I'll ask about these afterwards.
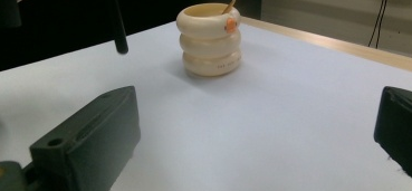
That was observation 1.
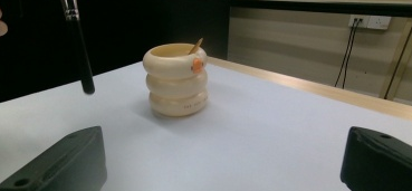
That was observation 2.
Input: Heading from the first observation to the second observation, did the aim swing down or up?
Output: Up
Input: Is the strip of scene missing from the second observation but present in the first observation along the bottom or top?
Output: Bottom
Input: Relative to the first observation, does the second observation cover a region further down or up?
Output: Up
